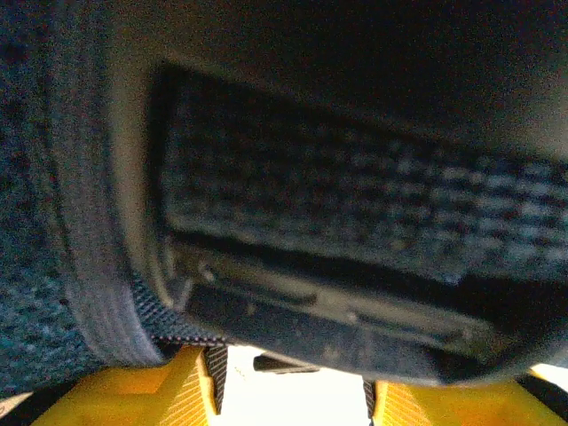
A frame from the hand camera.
> If I'm looking through this camera, how far away is the spot at (x=363, y=354) in centimetres?
about 5.2 cm
> The spot at (x=144, y=364) — depth in centimetres?
about 6.2 cm
> What's the camera's distance to the spot at (x=252, y=332) in centimetres?
about 5.1 cm
> Depth-wise, the spot at (x=93, y=329) or the spot at (x=285, y=395): which comes first?
the spot at (x=93, y=329)
> Please tell me the depth of the spot at (x=387, y=397) as seen from the camera. Give it in centimetres.
about 7.0 cm
> Say whether the spot at (x=399, y=386) is located less than 3 cm from the camera that shot this.
no
